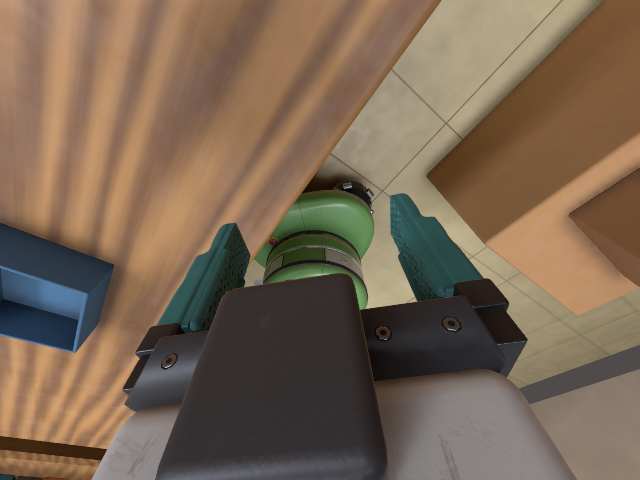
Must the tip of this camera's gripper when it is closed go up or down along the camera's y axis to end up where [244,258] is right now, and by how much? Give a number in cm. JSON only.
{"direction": "down", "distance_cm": 2.0}

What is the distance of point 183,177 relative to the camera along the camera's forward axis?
10.97 inches

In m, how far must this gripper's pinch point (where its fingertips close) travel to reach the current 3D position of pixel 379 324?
0.097

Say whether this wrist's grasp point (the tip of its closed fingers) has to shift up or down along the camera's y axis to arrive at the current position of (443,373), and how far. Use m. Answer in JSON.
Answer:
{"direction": "down", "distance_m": 0.039}

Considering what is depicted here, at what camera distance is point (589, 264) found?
767 mm

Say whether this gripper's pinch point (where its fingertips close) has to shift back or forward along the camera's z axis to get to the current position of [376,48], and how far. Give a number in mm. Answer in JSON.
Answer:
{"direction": "forward", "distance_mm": 52}

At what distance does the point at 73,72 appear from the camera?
21.8cm

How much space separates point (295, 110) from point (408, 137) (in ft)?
2.977

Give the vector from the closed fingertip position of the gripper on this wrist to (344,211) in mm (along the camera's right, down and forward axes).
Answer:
(94, -98, 757)

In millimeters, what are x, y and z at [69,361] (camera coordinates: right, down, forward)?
(-537, 261, 528)

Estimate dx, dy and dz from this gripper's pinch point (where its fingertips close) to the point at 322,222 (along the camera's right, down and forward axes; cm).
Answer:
(1.3, -5.9, 78.5)

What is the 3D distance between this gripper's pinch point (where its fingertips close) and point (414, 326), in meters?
0.101

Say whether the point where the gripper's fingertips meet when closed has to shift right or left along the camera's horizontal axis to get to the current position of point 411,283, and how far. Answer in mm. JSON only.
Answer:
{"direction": "right", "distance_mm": 48}

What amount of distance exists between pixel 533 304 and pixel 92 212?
90.14 inches

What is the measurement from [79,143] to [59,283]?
0.178 metres

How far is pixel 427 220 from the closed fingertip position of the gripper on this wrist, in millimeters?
68

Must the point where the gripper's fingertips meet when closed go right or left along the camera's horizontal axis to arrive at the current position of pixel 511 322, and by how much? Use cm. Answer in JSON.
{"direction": "right", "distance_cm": 5.9}

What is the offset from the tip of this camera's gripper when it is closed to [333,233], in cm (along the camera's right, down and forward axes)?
(5.4, -1.7, 77.8)

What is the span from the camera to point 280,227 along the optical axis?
95.5 cm

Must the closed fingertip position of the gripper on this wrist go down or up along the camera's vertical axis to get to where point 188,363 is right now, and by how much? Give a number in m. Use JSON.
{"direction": "down", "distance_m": 0.043}
